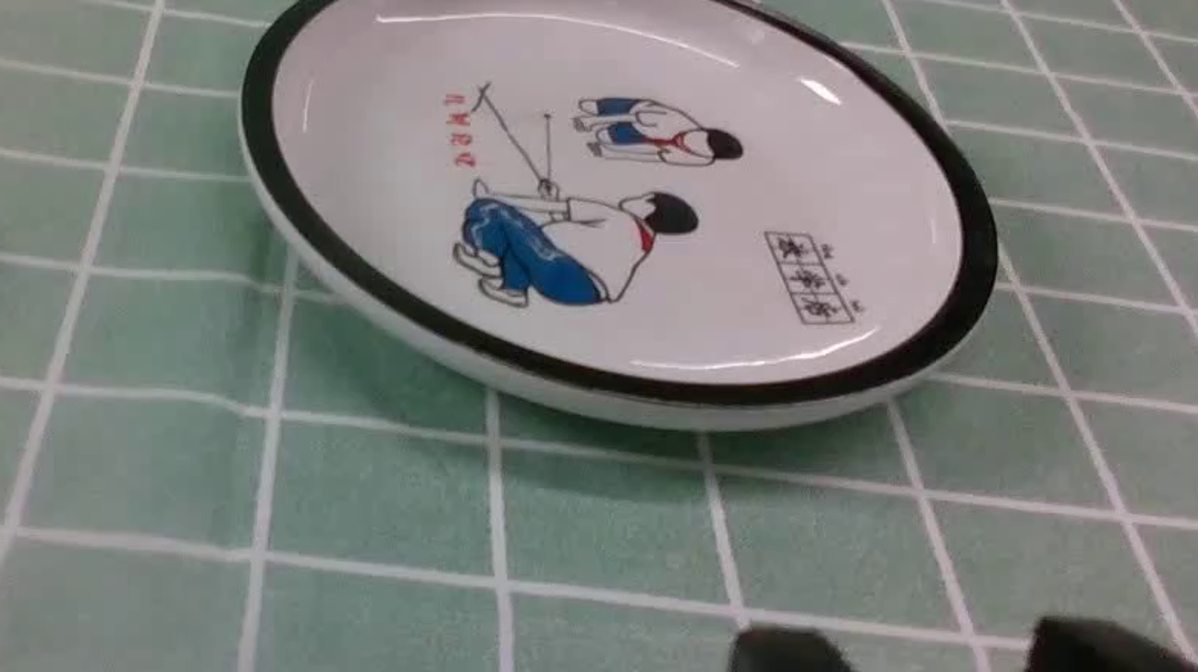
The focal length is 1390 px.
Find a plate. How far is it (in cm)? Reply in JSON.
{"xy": [618, 190], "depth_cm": 37.0}
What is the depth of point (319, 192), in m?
0.334
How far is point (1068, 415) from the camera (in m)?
0.340
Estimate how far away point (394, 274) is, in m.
0.327
